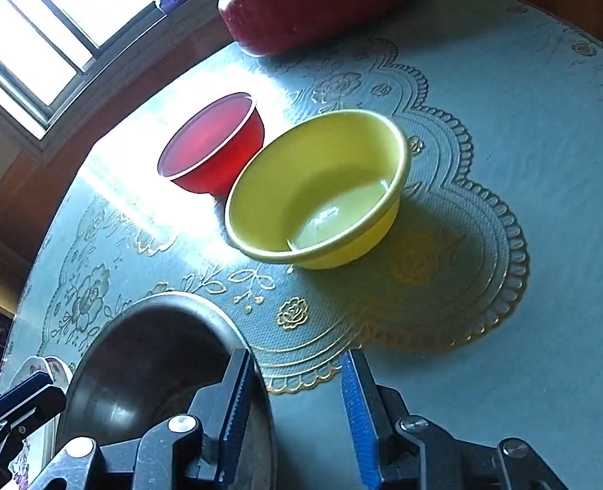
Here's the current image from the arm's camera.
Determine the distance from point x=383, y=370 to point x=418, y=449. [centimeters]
9
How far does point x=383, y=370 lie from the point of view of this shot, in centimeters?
16
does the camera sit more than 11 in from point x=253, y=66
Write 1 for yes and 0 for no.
1
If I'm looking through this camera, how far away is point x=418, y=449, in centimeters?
7
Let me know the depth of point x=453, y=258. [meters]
0.17
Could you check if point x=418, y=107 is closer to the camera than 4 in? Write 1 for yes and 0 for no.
0
